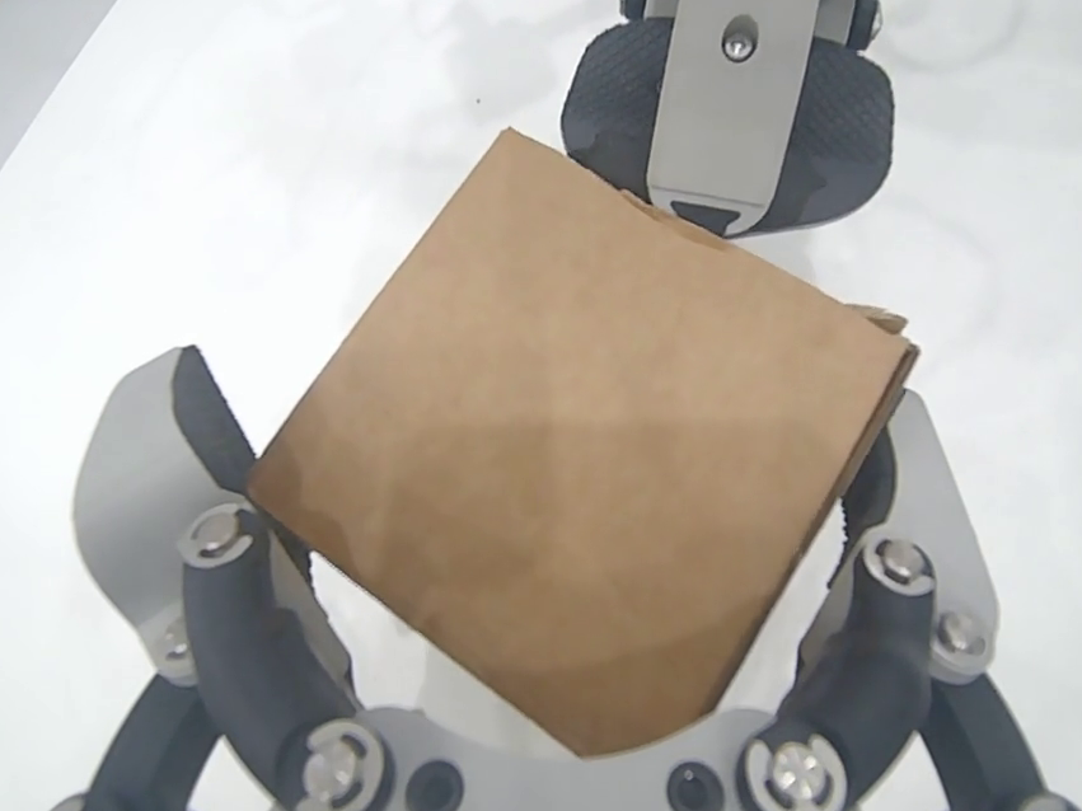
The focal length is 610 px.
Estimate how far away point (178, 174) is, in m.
0.228
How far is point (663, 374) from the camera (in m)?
0.096
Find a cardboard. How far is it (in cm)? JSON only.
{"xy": [579, 444], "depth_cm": 9.3}
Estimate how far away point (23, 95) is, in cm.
118.6
